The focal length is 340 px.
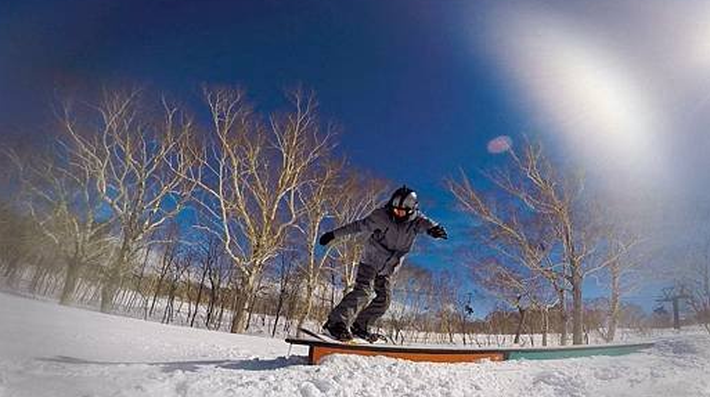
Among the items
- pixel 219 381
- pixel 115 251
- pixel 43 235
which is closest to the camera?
pixel 219 381

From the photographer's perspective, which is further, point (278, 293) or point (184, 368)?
point (278, 293)

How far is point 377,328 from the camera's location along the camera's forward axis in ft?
12.2

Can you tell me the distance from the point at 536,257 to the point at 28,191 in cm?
773

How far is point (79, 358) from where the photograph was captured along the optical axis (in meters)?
2.07

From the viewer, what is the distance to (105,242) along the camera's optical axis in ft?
24.8

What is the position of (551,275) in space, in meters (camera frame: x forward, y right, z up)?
(6.53, 3.87, -1.54)

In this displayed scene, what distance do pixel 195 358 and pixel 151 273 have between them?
27.6m

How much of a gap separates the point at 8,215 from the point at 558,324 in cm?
868

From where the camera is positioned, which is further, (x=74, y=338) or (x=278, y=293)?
(x=278, y=293)

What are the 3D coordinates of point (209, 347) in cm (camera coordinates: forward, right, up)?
(355, -155, -160)

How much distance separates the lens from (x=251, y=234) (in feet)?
32.4

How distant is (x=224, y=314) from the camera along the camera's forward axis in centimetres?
3014

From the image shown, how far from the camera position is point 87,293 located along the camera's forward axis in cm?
955

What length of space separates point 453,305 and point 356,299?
20.4 meters

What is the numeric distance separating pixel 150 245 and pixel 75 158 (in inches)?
338

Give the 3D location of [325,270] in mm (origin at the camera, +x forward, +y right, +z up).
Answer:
(11644, -1004, -2528)

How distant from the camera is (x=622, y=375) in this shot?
239 cm

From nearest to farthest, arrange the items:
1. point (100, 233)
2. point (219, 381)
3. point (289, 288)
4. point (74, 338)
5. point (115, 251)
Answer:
point (219, 381), point (74, 338), point (100, 233), point (115, 251), point (289, 288)

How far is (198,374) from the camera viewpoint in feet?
6.00

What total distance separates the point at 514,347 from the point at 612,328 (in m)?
2.60

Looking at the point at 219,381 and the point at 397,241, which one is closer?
the point at 219,381

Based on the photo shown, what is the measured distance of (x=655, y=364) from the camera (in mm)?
2787
